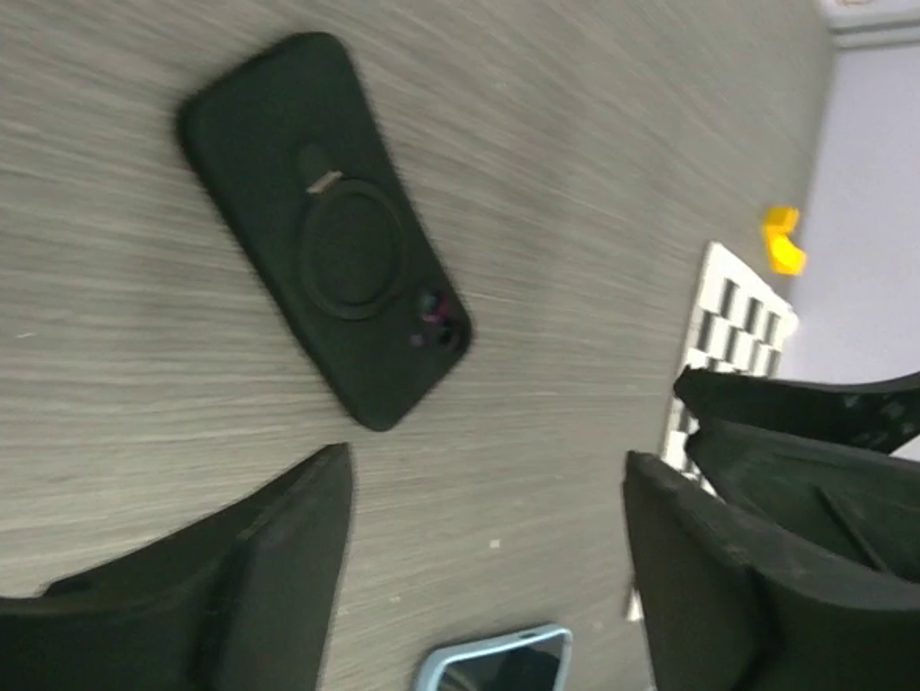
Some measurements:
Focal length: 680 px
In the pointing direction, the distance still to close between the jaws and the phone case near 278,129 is 5.4 inches.
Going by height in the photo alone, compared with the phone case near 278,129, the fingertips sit lower.
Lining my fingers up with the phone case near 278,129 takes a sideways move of 2.9 inches left.
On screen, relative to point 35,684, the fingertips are higher.
